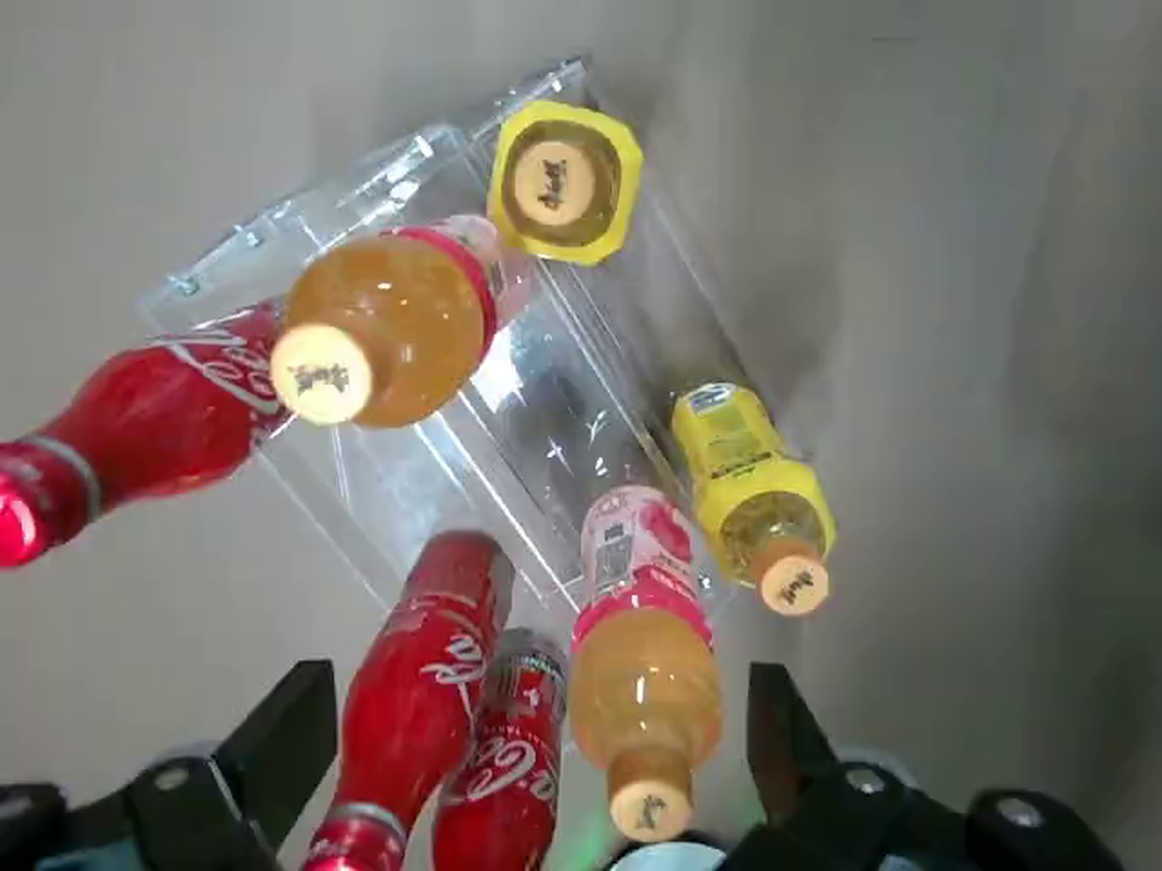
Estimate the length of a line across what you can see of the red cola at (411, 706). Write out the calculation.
Actual size ≈ 4.8 cm
Edge pixels: (349, 690), (474, 723)
Apparent size = √((474 - 349)² + (723 - 690)²) = 129 px
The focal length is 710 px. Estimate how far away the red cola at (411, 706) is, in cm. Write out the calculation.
Depth = focal length × actual size / apparent size = 710 × 4.8 / 129 = 26.4 cm
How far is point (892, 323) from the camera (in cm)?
47.3
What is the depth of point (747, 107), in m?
0.43
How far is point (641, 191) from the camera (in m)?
0.45
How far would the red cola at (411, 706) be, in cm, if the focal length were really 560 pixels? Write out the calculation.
Depth = focal length × actual size / apparent size = 560 × 4.8 / 129 = 20.8 cm
